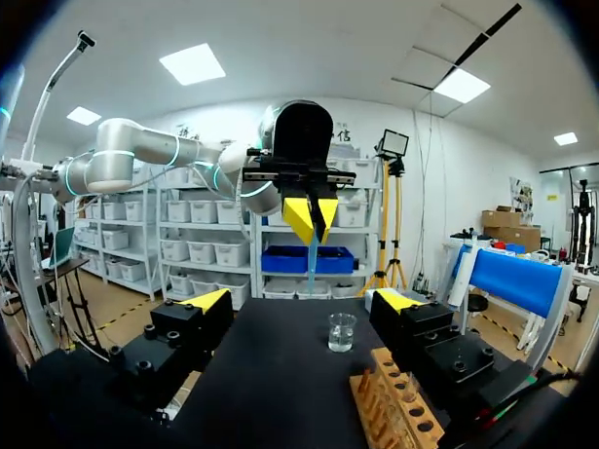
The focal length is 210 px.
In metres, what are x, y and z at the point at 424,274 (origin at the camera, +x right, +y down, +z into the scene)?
(1.682, 0.683, 2.359)

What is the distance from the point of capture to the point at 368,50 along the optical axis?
4.375 feet

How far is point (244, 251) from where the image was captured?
80.08 inches

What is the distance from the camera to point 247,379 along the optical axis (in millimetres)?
318

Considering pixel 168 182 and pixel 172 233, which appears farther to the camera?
pixel 172 233

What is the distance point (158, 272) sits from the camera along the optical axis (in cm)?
220.8

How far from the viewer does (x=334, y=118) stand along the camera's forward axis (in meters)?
2.329

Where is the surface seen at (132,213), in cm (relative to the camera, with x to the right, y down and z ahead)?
(-202.2, -11.5, 188.6)

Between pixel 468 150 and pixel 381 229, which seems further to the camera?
pixel 468 150

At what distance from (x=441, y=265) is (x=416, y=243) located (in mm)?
546

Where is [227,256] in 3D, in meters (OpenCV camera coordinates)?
(-0.702, 0.314, 1.903)

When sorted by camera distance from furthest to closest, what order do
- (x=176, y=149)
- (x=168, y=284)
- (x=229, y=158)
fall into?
(x=168, y=284) > (x=176, y=149) > (x=229, y=158)

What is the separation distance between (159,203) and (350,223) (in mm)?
2044

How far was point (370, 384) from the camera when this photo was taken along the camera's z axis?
23.6 cm

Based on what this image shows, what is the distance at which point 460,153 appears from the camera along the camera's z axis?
7.551 feet

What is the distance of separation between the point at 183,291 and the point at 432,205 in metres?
3.296

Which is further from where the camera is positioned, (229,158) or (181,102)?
(181,102)

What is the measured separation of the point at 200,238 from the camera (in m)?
2.429

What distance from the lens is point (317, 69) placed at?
1746mm

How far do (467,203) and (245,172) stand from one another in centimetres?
336.1

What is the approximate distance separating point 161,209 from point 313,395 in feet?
8.201

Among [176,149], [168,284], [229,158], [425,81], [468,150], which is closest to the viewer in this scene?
[229,158]

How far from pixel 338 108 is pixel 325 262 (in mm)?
1923
